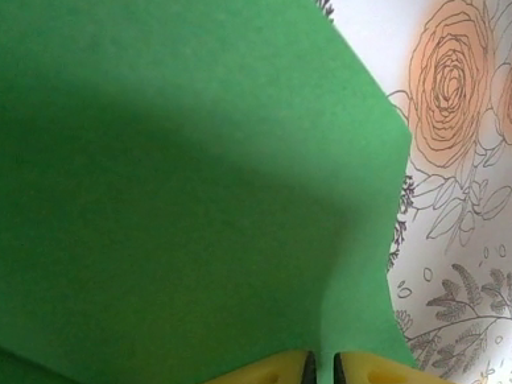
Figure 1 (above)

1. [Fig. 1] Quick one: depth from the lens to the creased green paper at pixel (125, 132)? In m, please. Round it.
approximately 0.06 metres
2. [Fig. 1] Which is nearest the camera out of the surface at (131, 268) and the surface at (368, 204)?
the surface at (131, 268)
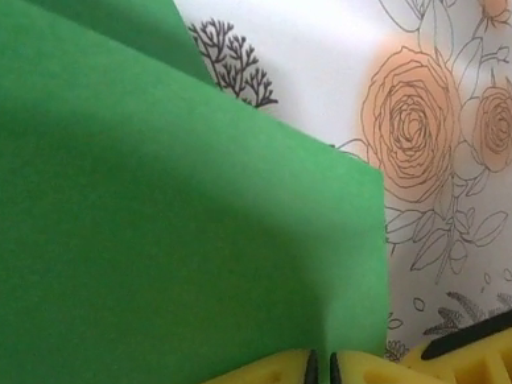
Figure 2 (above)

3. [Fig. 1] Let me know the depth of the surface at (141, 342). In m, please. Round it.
approximately 0.07 metres
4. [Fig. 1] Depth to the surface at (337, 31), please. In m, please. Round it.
approximately 0.08 metres
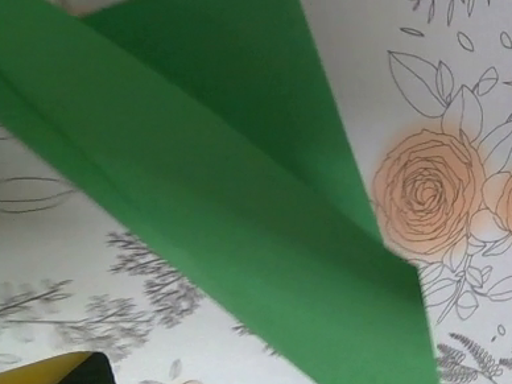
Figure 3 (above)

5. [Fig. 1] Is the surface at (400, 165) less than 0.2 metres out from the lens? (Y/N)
Y
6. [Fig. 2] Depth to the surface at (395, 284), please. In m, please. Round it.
approximately 0.13 metres
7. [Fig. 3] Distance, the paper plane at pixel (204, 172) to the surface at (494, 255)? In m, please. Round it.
approximately 0.10 metres
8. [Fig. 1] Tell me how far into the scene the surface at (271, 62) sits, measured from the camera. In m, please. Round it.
approximately 0.07 metres
